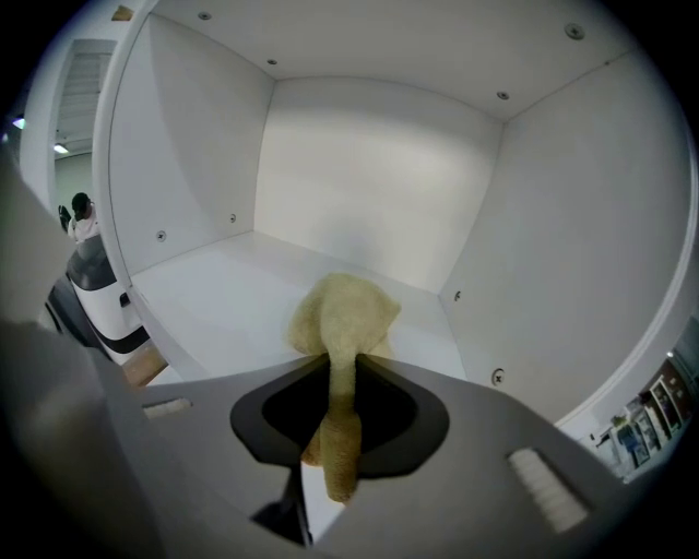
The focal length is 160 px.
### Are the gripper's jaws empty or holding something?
Holding something

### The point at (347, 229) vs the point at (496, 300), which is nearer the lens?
The point at (496, 300).

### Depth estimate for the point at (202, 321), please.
4.6 inches.

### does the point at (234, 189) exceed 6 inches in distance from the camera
Yes.

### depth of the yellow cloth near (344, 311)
4.3 inches.

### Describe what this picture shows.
A gripper holds a soft yellowish cloth in front of an open white box-like compartment, with part of a room visible on either side.

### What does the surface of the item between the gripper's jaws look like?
It looks soft and slightly fuzzy, like cloth.

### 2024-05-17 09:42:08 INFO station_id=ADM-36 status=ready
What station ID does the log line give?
The station ID is ADM-36.

